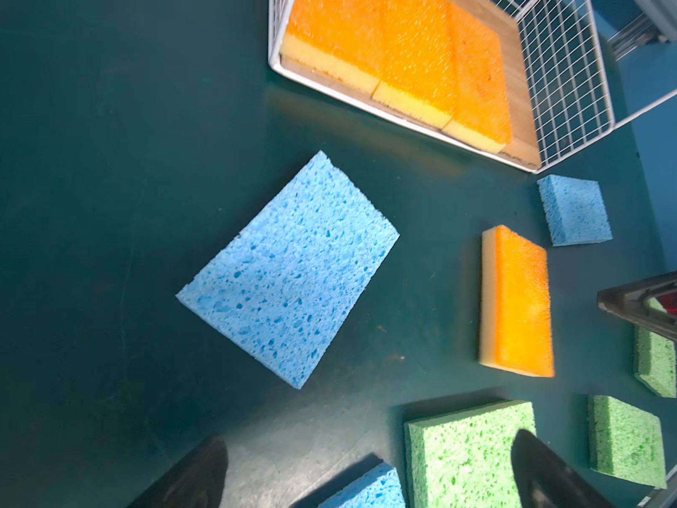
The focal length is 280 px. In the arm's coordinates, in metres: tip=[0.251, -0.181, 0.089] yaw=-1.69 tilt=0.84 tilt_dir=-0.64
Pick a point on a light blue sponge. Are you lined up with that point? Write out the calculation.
Light blue sponge: pixel (375, 489)
Spot straight below the gripper: (296, 410)
Offset right in the picture ≈ 0.044 m
Offset up in the picture ≈ -0.041 m
Picture right, in the arm's axes = (cos(yaw), sin(yaw)) = (cos(-1.69), sin(-1.69)) = (-0.119, -0.993)
Picture up, in the arm's axes = (-sin(yaw), cos(yaw)) = (0.993, -0.119)
Move = offset right × picture right + offset up × picture up = 0.044 × (-0.119, -0.993) + (-0.041) × (0.993, -0.119) = (-0.046, -0.039) m
Goal = tip + move = (0.251, -0.181) + (-0.046, -0.039) = (0.205, -0.220) m
Distance to move = √((-0.046)² + (-0.039)²) = 0.060 m
Lined up (within 0.02 m)? 0.060 ≥ 0.02, so no
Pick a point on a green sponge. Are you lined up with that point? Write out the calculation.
Green sponge: pixel (626, 450)
Spot straight below the gripper: (296, 410)
Offset right in the picture ≈ 0.340 m
Offset up in the picture ≈ -0.061 m
Picture right, in the arm's axes = (cos(yaw), sin(yaw)) = (cos(-1.69), sin(-1.69)) = (-0.119, -0.993)
Picture up, in the arm's axes = (-sin(yaw), cos(yaw)) = (0.993, -0.119)
Move = offset right × picture right + offset up × picture up = 0.340 × (-0.119, -0.993) + (-0.061) × (0.993, -0.119) = (-0.101, -0.330) m
Goal = tip + move = (0.251, -0.181) + (-0.101, -0.330) = (0.150, -0.511) m
Distance to move = √((-0.101)² + (-0.330)²) = 0.345 m
Lined up (within 0.02 m)? 0.345 ≥ 0.02, so no
